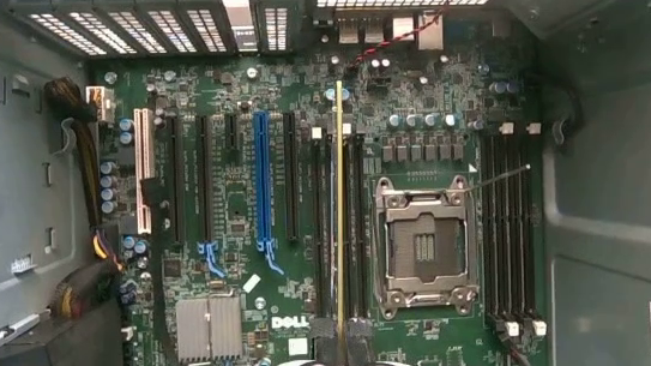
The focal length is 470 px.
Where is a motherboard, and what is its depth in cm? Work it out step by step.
Location: (230, 137)
Opposite edges: (117, 226), (541, 198)
Size in the image = sqrt((541 - 117)**2 + (226 - 198)**2) = 425 px
Real size ~ 30.9 cm
Distance from the camera = focal length * real size / size in the image = 470 * 30.9 / 425 = 34.2 cm
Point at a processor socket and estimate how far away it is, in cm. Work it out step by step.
Location: (425, 246)
Opposite edges: (423, 191), (427, 305)
Size in the image = sqrt((427 - 423)**2 + (305 - 191)**2) = 114 px
Real size ~ 8.2 cm
Distance from the camera = focal length * real size / size in the image = 470 * 8.2 / 114 = 33.8 cm
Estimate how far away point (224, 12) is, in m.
0.250
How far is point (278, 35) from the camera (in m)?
0.295
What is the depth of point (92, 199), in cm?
32.6
